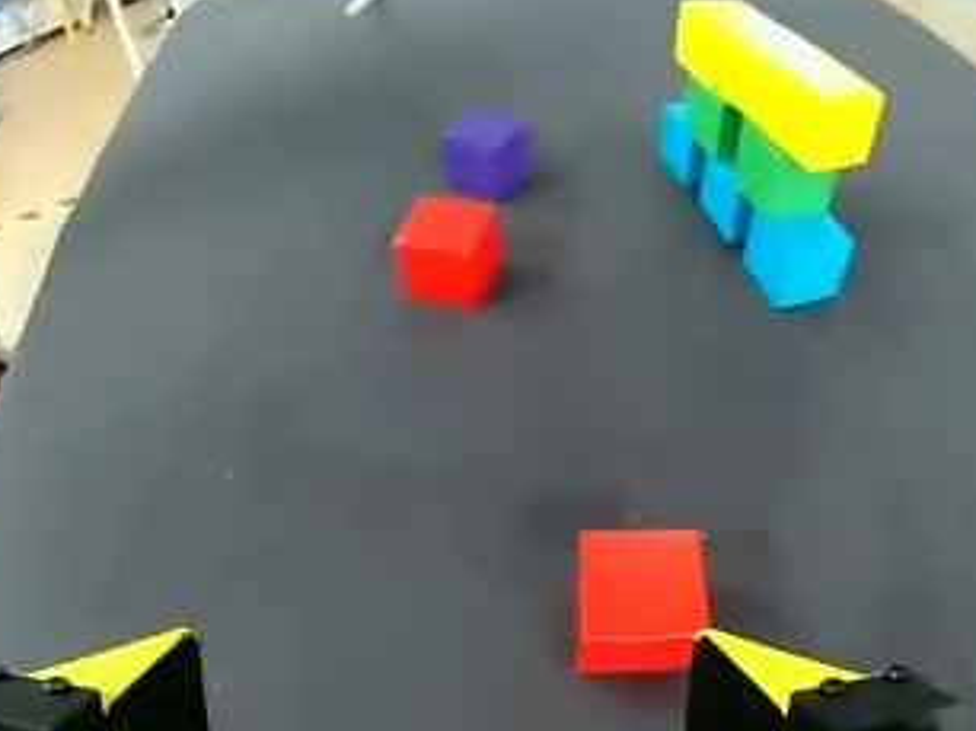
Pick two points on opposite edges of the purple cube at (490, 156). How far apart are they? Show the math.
Real span ≈ 4.4 cm
Opposite edges: (441, 156), (537, 156)
Span in pixels = 537 - 441 = 96 px
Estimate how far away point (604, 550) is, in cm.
15.8
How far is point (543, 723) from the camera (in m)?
0.162
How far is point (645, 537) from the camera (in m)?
0.159
